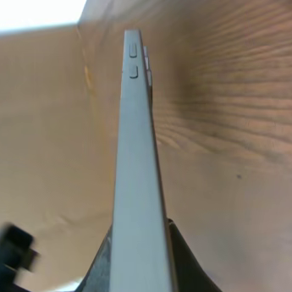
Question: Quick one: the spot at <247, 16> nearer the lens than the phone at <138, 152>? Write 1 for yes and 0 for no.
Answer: 0

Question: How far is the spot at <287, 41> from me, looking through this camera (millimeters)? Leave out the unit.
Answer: 200

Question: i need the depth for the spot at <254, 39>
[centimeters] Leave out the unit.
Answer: 22.6

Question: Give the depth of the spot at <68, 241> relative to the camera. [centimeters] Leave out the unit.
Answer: 86.6

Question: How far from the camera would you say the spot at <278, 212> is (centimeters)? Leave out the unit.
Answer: 25.4

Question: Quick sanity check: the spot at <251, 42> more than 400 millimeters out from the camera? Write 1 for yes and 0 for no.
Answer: 0

